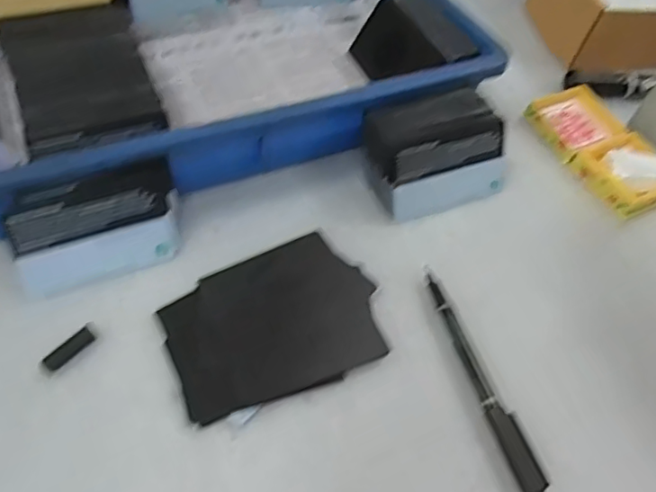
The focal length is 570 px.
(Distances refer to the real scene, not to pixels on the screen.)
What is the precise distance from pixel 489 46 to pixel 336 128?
0.434 feet

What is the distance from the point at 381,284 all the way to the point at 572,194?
0.542ft

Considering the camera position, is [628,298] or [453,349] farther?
[628,298]

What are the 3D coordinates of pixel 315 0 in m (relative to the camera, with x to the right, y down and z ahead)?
(-0.012, -0.224, 0.512)

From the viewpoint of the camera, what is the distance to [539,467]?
29.6 cm

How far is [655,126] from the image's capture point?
42.4 cm

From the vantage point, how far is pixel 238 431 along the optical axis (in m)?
0.289

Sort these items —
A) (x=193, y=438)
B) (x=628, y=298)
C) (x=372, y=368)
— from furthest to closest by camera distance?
(x=628, y=298), (x=372, y=368), (x=193, y=438)

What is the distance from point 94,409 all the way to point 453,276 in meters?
0.216

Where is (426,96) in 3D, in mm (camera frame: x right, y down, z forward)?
(65, -100, 383)

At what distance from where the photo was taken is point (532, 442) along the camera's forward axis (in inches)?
11.96

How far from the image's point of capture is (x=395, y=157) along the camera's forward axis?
0.362m

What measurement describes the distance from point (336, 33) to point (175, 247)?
254 mm

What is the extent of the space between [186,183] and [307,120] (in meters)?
0.088

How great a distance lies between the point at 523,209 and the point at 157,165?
23.9cm

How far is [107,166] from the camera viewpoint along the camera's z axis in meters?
0.315

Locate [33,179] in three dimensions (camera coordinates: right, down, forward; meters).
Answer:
(-0.161, -0.036, 0.301)

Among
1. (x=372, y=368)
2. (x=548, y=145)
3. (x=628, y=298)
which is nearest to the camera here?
(x=372, y=368)

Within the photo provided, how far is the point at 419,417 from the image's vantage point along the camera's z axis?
306 mm

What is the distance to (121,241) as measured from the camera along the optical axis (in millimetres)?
327

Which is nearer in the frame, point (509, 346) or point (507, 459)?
point (507, 459)

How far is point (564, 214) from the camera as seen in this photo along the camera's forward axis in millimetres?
398

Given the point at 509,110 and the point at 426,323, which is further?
the point at 509,110
